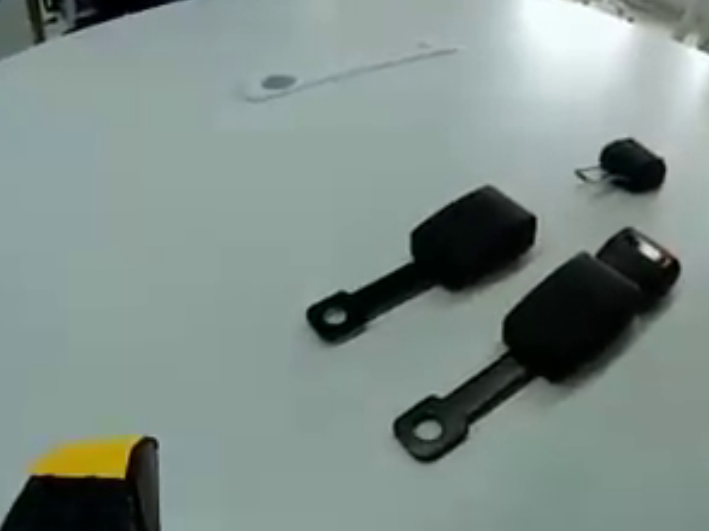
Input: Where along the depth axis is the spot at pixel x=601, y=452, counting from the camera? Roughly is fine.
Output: 22 cm.
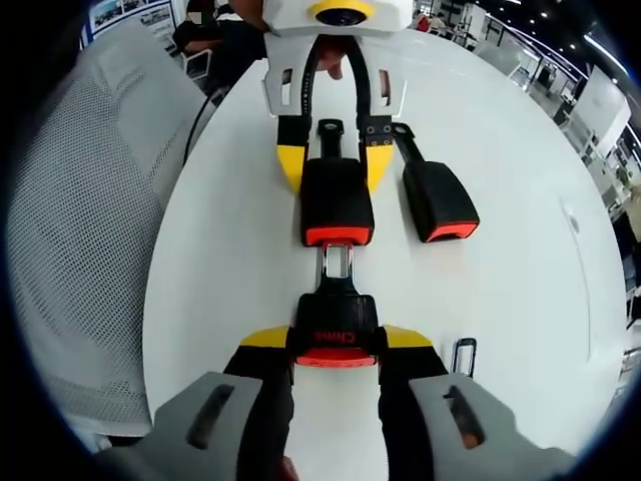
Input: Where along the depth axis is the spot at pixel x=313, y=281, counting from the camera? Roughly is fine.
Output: 15 cm.
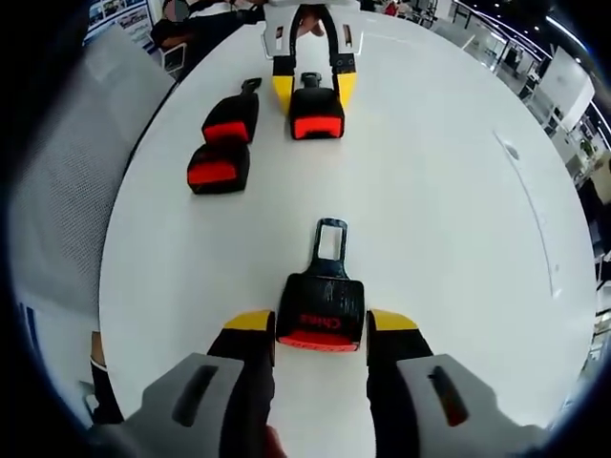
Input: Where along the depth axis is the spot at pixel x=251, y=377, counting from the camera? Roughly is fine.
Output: 6 cm.
